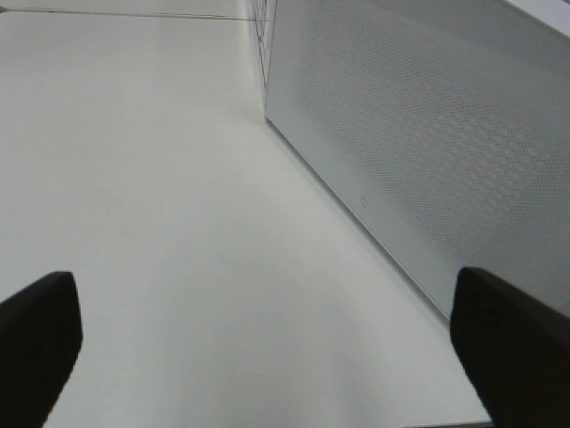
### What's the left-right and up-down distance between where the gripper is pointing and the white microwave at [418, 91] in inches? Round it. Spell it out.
Four inches to the right and one inch up.

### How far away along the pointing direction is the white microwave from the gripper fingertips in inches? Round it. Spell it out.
Nine inches.

